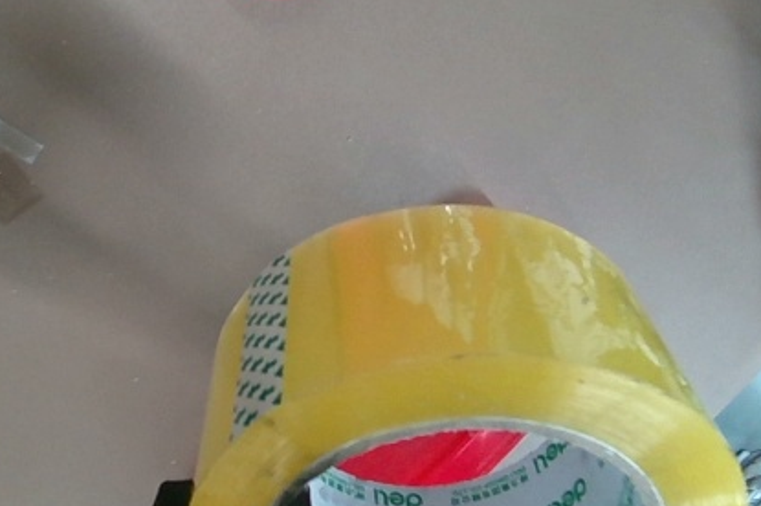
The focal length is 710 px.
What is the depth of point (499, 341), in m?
0.114
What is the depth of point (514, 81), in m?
0.431
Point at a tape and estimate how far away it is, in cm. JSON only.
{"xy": [433, 323], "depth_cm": 12.0}
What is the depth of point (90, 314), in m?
0.374
